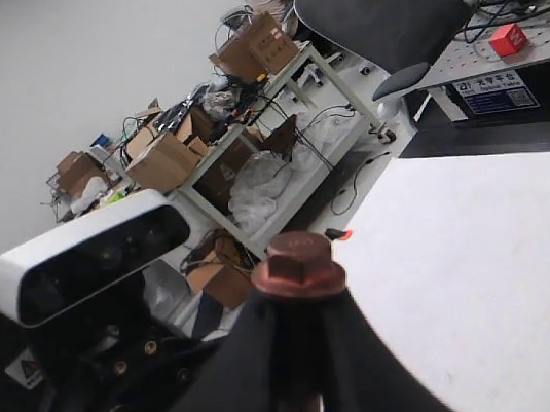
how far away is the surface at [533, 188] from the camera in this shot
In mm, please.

Depth: 541 millimeters.

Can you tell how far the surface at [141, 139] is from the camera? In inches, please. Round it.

Roughly 101 inches from the viewpoint.

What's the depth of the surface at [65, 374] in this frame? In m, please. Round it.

Depth: 0.24 meters.

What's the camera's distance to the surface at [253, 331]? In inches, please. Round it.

Approximately 4 inches.

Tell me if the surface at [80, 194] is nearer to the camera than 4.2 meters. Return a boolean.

True

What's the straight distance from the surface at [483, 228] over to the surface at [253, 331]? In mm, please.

Estimated: 515 millimeters.

